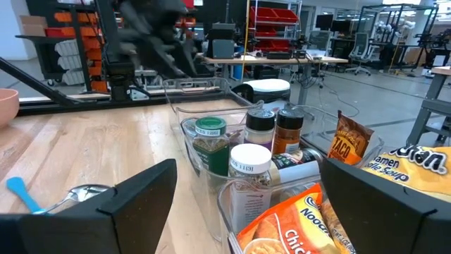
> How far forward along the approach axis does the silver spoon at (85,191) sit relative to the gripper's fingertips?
Approximately 19.0 cm.
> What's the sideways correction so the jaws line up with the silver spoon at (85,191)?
It's 22.4 cm left.
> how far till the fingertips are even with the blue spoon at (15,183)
20.6 cm along the approach axis.
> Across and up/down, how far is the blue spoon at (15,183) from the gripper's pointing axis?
Move the gripper 34.4 cm left and 15.0 cm down.
